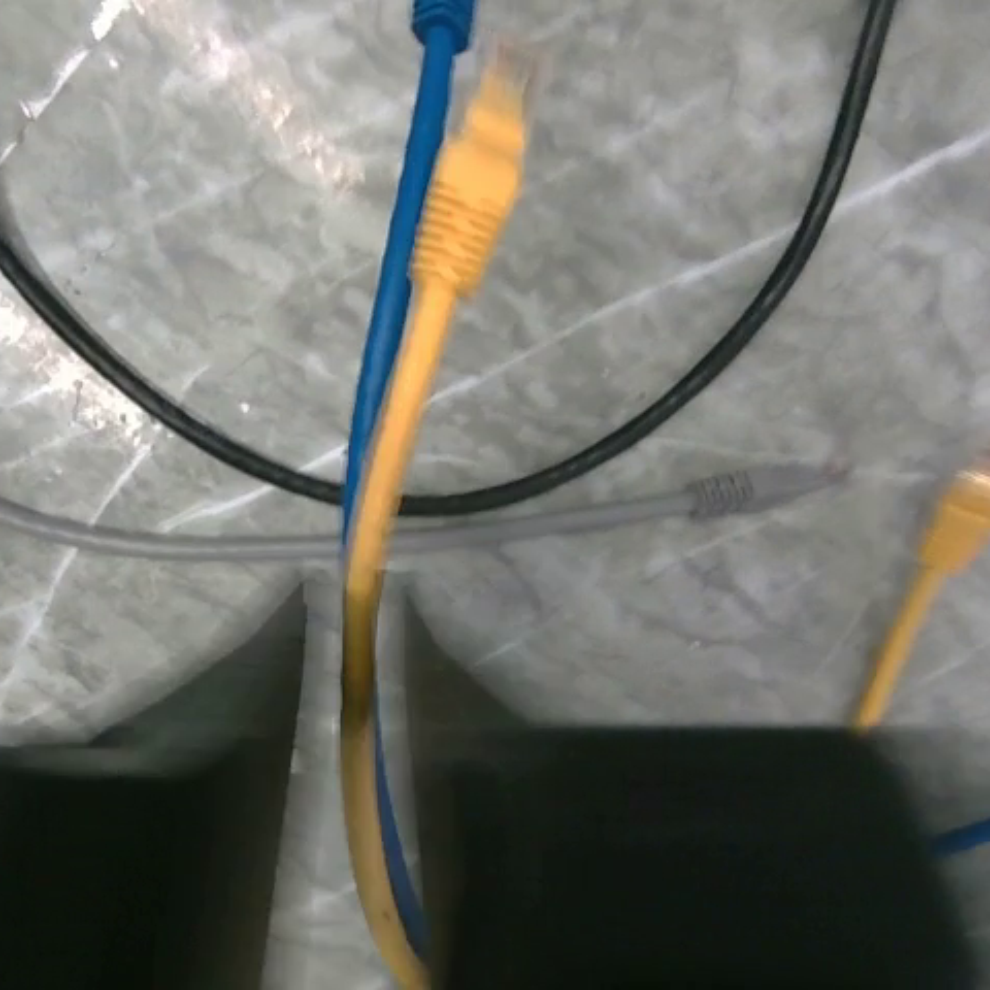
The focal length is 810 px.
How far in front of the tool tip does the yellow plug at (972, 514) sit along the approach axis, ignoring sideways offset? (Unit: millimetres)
66

